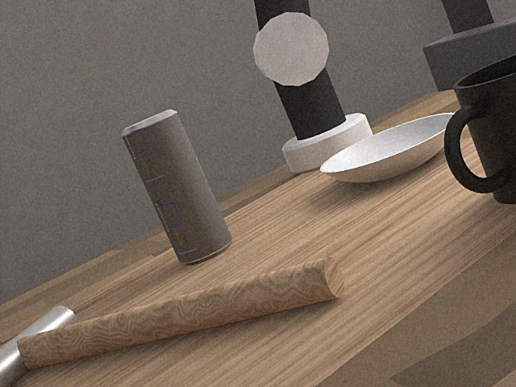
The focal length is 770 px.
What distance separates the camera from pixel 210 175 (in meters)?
4.13

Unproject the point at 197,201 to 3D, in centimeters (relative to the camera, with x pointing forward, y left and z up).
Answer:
(67.2, 5.2, -0.7)

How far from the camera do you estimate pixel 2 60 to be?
4.07 m

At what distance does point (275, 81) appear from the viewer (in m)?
0.89

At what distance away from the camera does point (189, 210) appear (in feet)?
2.20

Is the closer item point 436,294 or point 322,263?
point 436,294

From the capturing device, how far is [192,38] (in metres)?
3.98

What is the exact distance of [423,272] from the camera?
0.44m

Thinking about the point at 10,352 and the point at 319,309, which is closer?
the point at 319,309

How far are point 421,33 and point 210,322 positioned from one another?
3.63 metres

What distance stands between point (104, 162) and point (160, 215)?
3.55m

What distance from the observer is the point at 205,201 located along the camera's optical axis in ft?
2.22

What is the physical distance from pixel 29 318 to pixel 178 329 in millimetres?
313

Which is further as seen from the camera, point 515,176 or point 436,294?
point 515,176

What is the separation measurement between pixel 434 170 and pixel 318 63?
24.8 centimetres

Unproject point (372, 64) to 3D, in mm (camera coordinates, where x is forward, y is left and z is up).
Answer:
(3952, -586, 665)

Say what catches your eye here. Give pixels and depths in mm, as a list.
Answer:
- bowl (387, 147): 770 mm
- mug (486, 130): 481 mm

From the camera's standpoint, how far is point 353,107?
13.144ft
